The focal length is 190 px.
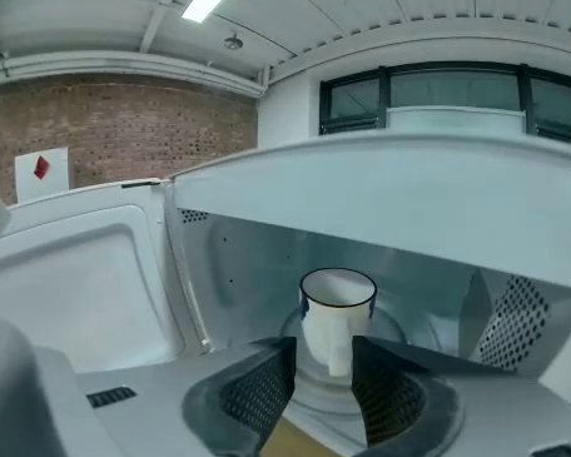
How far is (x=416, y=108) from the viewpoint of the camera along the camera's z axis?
1.67 metres

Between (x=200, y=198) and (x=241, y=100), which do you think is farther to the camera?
(x=241, y=100)

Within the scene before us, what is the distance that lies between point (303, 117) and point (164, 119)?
1.82 m

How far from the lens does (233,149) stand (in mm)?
2930

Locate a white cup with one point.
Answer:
(337, 311)

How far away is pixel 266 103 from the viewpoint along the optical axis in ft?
9.51

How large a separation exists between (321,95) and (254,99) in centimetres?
117.9

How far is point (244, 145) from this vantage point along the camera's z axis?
3.05 m

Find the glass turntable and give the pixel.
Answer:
(407,334)

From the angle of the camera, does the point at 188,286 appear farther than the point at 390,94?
No

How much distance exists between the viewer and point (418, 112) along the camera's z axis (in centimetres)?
167.2

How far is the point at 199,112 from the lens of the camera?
8.025 ft

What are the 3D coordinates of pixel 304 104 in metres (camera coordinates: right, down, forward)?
(0.210, -1.722, 2.407)

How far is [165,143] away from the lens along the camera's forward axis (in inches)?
88.40

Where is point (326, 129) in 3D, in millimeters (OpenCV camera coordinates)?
(540, -1439, 2553)

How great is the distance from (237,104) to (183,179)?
332.6 centimetres

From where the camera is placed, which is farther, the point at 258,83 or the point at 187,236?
the point at 258,83

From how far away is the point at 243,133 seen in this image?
2.99m

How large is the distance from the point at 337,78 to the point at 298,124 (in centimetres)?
87.1
